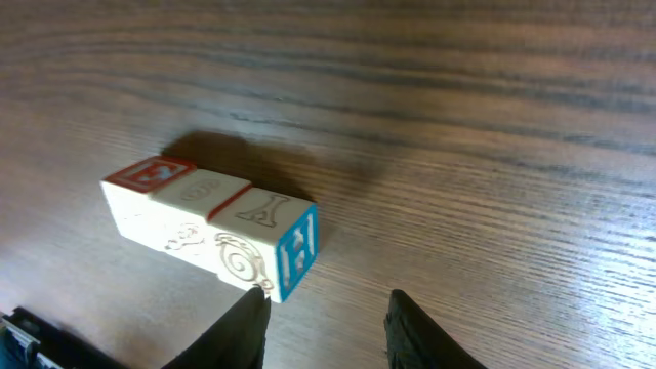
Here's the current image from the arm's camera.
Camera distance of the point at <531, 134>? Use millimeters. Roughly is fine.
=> 92
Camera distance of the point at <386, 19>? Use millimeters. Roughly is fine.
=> 96
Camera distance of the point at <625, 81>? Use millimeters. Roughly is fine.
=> 79
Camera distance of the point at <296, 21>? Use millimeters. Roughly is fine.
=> 109
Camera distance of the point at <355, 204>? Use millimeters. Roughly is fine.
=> 127
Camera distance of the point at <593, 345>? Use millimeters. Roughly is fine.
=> 109
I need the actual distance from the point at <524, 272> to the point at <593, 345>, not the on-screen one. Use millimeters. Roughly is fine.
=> 34
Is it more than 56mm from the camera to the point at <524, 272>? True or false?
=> true
